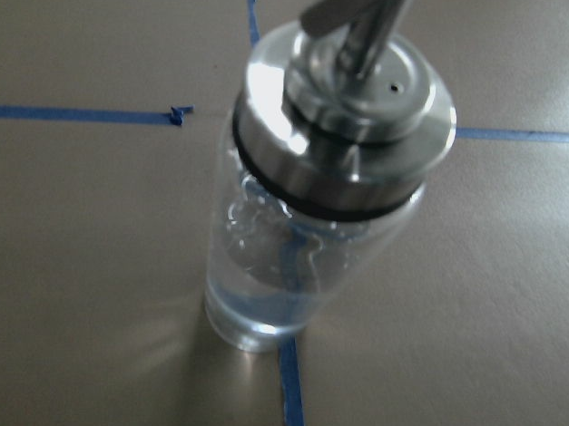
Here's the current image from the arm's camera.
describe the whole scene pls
A clear cylindrical container with a silver metal top stands on a plain grayish-brown surface. Blue tape lines cross the surface around and behind it. The view is from above at an angle, and the image is a bit blurry.
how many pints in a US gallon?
8 pints
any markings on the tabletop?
Yes, strips of blue tape run across it in crossing lines.
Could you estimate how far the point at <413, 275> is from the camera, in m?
The point at <413, 275> sits about 0.268 metres away.
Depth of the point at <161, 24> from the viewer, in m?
That's 0.323 metres.
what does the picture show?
A clear bottle-like container with a metal top and spout-like piece, standing on a surface marked with blue tape.
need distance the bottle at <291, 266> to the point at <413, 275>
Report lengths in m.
They're about 0.155 metres apart.
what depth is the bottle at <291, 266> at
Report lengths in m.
It's about 0.136 metres away.
